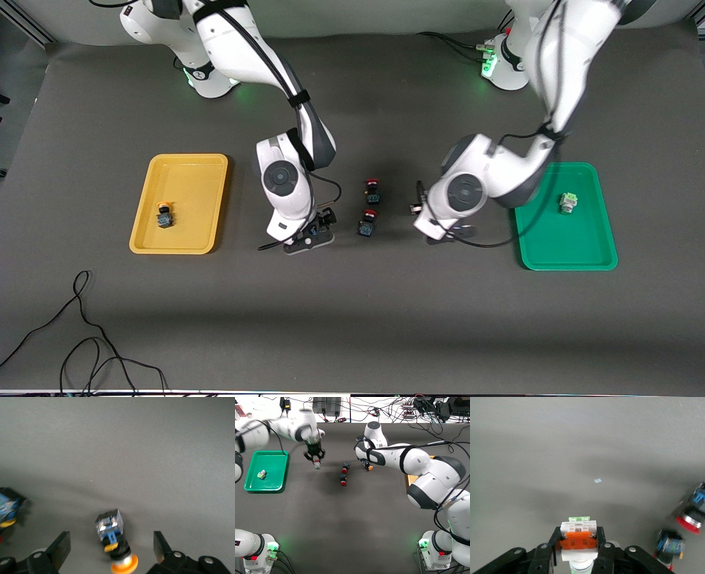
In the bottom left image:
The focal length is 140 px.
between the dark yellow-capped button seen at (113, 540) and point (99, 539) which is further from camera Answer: Point (99, 539).
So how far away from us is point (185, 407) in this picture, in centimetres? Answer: Approx. 19.1 centimetres.
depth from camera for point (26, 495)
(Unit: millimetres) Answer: Approx. 202 millimetres.
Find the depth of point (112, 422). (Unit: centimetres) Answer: Approx. 19.3 centimetres.
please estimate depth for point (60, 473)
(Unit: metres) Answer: Approx. 0.199 metres.
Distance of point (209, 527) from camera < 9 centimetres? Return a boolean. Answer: False
